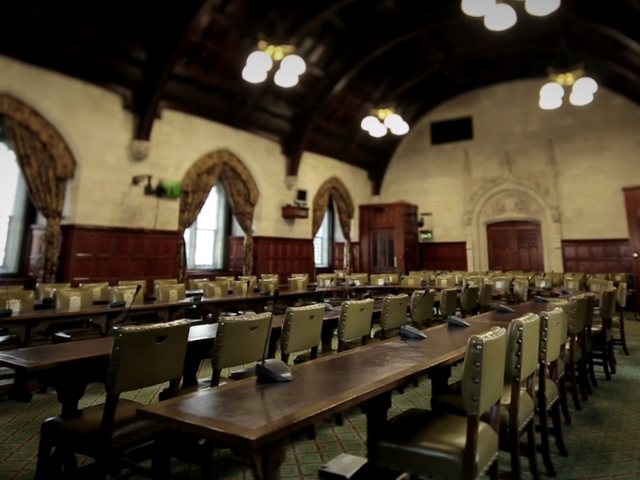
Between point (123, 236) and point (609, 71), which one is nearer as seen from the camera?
point (123, 236)

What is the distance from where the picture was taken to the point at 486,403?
60.6 inches

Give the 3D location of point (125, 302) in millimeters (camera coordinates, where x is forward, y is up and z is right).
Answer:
(4661, -735, -2241)

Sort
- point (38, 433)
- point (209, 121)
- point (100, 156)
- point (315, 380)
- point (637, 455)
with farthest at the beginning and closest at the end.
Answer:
point (209, 121)
point (100, 156)
point (38, 433)
point (637, 455)
point (315, 380)

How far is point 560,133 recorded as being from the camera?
12.2 m

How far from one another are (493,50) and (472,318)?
1004 centimetres

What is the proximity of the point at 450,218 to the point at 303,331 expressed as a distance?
12.1m

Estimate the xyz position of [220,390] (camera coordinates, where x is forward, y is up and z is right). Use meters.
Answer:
(1.69, -0.65, -0.42)

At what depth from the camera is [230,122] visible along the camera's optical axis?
10.6 meters

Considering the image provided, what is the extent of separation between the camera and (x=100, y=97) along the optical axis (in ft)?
27.6

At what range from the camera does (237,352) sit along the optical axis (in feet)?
7.95

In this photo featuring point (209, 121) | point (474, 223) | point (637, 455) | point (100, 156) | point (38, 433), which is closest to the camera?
point (637, 455)

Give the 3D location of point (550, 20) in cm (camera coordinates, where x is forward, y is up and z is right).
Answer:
(920, 530, 557)

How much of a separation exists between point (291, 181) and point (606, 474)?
10.5 meters

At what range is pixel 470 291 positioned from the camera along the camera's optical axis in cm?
543

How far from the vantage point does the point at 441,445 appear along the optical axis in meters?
1.58

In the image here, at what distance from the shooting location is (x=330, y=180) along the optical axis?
1339cm

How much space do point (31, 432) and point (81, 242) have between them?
559cm

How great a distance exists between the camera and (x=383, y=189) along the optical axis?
15175mm

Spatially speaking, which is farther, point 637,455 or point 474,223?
point 474,223

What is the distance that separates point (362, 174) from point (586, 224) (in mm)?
7678

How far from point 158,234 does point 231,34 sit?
4.70 meters
